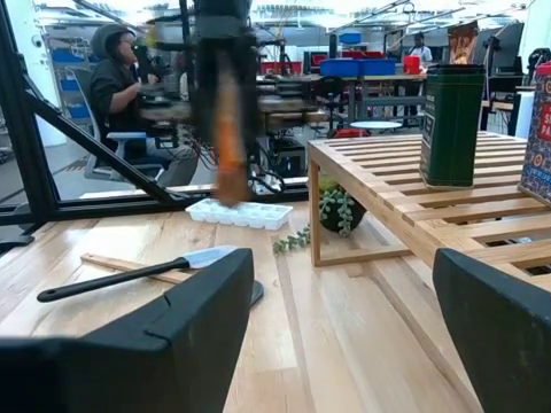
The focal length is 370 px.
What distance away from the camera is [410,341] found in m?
0.355

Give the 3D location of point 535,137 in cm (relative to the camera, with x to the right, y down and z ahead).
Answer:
(16.8, -4.5, 22.6)

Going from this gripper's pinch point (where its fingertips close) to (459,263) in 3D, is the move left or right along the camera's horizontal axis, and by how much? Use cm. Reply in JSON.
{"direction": "right", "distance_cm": 2.5}

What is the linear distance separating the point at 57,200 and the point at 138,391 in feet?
2.732

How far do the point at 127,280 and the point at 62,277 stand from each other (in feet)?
0.367

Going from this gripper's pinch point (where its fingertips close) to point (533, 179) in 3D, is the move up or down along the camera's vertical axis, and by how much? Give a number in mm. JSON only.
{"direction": "up", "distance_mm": 37}

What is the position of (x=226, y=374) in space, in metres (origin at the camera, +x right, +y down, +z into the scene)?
(-0.011, 0.038, 0.086)

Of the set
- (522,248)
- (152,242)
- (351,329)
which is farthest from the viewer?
(152,242)

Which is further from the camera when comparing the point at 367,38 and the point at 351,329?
the point at 367,38

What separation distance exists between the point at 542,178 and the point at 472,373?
19.0cm

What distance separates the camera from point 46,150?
0.722 meters

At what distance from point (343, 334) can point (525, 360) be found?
1.062 feet

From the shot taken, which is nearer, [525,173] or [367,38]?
[525,173]

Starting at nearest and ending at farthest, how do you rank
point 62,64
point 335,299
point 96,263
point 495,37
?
point 335,299, point 96,263, point 495,37, point 62,64

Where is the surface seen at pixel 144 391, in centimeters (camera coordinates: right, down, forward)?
(-1.7, 2.5, 5.2)

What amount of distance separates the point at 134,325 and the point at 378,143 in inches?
15.49

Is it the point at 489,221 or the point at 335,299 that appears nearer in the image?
the point at 489,221

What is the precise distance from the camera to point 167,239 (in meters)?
0.637

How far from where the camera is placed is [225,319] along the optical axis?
8.4 cm

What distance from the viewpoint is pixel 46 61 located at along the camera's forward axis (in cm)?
356.3

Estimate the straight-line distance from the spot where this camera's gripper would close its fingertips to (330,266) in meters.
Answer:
0.409

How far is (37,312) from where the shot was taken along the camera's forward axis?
457 millimetres

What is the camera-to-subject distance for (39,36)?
3.529 m

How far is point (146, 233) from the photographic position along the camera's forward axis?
2.179 feet

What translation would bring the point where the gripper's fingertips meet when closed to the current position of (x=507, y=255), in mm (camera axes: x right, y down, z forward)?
(83, 3, 51)

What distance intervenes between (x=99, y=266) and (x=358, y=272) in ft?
1.200

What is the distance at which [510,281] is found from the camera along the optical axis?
7.8cm
